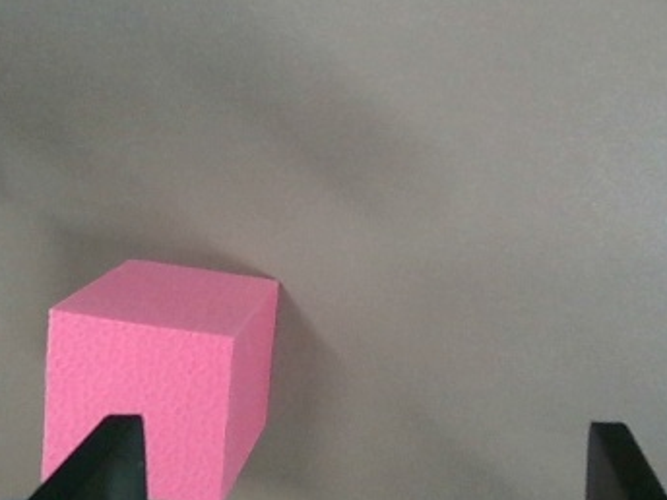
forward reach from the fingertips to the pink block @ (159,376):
0.068 meters
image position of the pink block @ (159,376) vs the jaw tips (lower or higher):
higher
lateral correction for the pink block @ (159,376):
left
